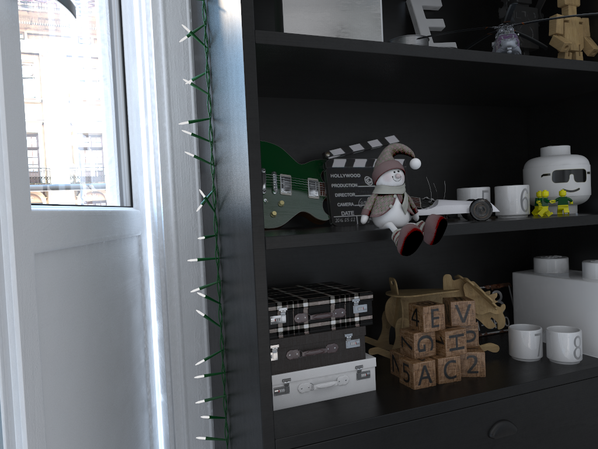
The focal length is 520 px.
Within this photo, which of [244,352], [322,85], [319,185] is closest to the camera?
[244,352]

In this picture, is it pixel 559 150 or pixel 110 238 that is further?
pixel 559 150

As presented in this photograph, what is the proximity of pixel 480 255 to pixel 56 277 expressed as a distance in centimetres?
102

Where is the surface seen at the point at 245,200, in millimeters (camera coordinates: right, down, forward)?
(-80, -43, 776)

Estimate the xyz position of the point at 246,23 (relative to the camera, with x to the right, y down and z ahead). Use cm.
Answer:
(-8, -30, 75)

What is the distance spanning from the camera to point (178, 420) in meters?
1.08

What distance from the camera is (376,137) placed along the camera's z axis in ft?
4.00

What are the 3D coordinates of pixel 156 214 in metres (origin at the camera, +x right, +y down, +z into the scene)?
(-0.30, -0.03, 1.09)

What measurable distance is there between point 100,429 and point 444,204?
0.73 metres

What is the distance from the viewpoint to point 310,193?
108 centimetres

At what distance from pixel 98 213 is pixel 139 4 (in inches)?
21.2

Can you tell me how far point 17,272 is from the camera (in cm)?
59

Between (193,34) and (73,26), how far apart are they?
19 cm

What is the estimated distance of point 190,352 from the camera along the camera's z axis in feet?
3.57

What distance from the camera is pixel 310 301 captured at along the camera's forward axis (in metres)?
0.91

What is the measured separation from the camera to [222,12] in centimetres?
84

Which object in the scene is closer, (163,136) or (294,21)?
(294,21)

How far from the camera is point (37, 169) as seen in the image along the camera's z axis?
2.26ft

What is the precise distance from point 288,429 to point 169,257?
0.44m

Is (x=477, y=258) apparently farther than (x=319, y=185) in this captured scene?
Yes

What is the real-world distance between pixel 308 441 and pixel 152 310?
567 mm

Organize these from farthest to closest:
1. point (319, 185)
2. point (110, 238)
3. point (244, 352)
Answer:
point (319, 185)
point (110, 238)
point (244, 352)

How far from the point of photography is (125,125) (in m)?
1.11
